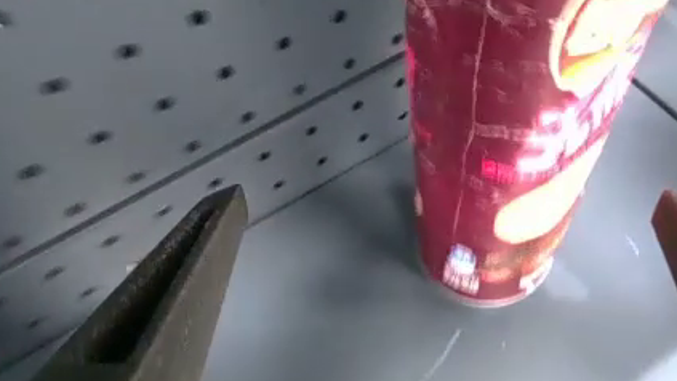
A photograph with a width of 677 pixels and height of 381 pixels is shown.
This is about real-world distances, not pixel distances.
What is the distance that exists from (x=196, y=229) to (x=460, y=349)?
15.2 centimetres

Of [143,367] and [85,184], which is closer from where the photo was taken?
[143,367]

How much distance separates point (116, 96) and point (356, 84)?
100 millimetres

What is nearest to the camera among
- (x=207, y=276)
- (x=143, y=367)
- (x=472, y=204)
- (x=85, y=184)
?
(x=143, y=367)

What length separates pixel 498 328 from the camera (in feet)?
0.739

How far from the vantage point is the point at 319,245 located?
261 millimetres

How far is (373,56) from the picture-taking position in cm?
24.1

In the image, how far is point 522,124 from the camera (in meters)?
0.122

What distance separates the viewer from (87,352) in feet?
0.269

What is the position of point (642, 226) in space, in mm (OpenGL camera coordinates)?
(150, -17, -242)

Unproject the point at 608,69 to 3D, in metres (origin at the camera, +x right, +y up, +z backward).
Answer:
(0.059, 0.027, -0.110)

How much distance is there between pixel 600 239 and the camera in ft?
0.789

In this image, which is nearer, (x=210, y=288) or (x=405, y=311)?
(x=210, y=288)

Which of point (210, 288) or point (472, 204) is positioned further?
point (472, 204)

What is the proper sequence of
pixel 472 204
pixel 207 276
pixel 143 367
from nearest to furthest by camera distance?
pixel 143 367 < pixel 207 276 < pixel 472 204

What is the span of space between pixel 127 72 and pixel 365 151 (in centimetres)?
12.7

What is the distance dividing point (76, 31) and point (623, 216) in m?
0.239

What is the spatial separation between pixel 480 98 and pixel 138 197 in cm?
15.7

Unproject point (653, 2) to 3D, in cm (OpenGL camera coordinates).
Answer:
(6.1, 3.7, -9.8)

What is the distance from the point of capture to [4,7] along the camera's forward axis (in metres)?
0.159

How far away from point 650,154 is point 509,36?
0.209m

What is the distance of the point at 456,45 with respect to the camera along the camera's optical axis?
11.5 centimetres

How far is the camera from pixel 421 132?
15.7cm
